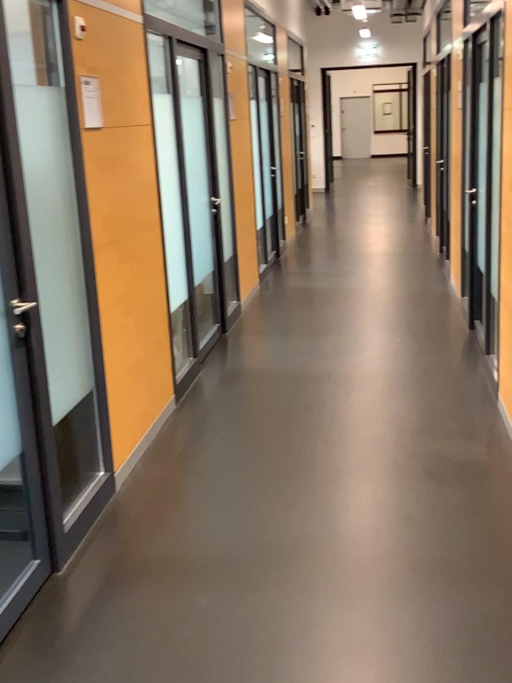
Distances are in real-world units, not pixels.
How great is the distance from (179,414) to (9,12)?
2.39 meters

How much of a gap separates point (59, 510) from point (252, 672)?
3.70 ft

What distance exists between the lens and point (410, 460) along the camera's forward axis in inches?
150

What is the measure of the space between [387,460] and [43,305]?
1.70m

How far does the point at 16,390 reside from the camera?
9.35 ft

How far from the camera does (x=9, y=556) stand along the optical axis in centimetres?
320

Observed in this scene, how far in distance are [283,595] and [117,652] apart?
0.57 m

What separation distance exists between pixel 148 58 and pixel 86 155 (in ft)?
4.22

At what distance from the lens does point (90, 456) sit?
11.7 ft

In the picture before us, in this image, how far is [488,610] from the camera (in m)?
2.66

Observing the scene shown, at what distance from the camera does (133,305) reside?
4063mm

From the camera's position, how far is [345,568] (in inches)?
117

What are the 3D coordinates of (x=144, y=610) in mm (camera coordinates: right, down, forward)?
(-368, 890, 2799)

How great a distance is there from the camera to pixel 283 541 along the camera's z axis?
125 inches

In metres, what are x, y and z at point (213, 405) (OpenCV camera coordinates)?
(-0.24, 0.36, 4.65)

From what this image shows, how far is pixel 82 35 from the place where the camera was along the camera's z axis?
3441mm

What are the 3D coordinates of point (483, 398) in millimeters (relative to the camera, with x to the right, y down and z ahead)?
(1263, 315, 4505)
